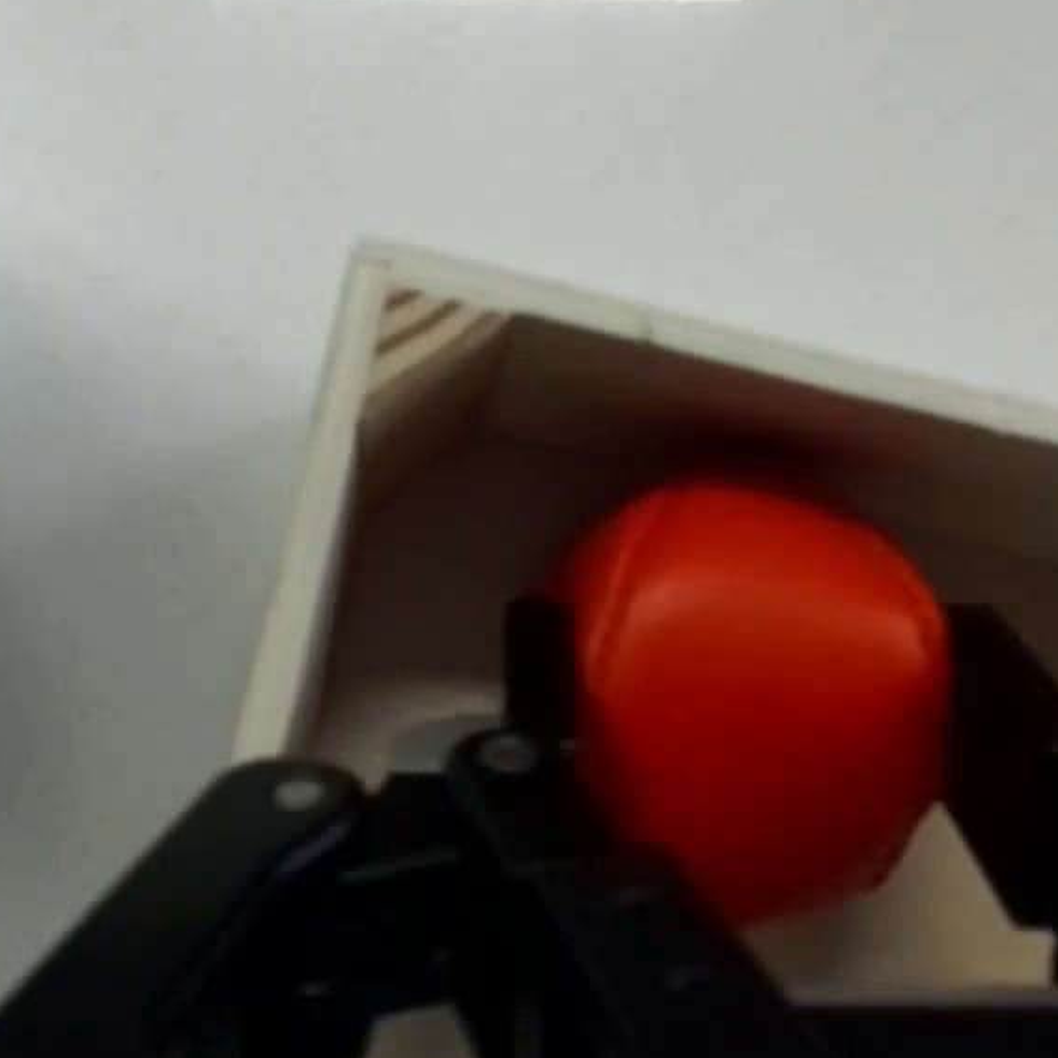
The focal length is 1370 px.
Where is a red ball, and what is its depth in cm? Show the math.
Pixel: (762, 633)
Opposite edges: (738, 485), (789, 913)
Apparent size = √((789 − 738)² + (913 − 485)²) = 431 px
Physical size ≈ 4.9 cm
Depth = focal length × physical size / apparent size = 1370 × 4.9 / 431 = 15.6 cm
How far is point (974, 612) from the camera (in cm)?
15.8
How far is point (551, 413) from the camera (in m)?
0.177
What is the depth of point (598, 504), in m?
0.196
